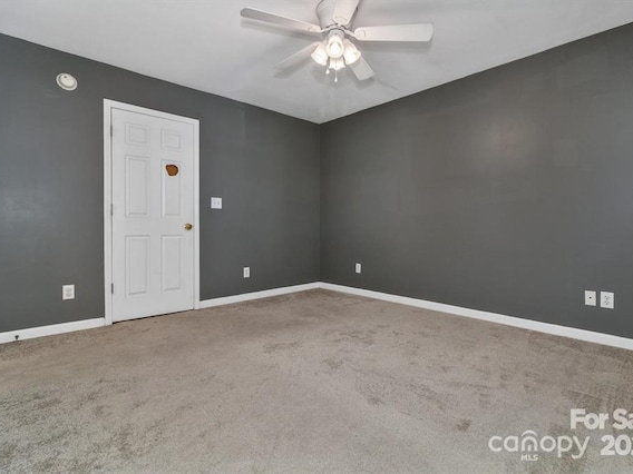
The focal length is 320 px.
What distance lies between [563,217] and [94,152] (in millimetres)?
4223

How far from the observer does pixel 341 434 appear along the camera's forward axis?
4.80 feet

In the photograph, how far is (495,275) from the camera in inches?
122

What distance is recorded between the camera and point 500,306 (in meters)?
3.07

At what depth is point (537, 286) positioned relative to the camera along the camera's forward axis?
9.30 ft

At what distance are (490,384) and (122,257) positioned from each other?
3.29 m

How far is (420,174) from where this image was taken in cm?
372

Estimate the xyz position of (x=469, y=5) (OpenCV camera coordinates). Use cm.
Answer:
(107, -161, 220)

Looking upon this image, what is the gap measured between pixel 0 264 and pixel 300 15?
9.96ft

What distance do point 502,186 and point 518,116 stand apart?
65cm

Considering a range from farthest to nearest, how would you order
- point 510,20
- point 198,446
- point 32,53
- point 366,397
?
point 32,53 > point 510,20 > point 366,397 > point 198,446

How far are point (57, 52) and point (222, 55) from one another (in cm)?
140

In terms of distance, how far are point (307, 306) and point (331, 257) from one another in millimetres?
1181

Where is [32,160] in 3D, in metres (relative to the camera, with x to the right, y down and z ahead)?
(-2.37, -0.64, 2.80)

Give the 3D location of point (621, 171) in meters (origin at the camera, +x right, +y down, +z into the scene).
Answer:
(2.35, -0.50, 2.40)

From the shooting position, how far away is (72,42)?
9.10ft

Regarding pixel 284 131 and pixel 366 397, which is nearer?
pixel 366 397

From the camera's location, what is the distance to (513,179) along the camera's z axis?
2.98 m

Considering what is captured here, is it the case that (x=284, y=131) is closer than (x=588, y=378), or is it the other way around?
(x=588, y=378)

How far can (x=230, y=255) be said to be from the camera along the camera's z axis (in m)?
4.01

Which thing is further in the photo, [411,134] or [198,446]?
[411,134]

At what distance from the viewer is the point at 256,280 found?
4.24 meters

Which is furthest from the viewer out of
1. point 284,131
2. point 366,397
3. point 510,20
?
point 284,131
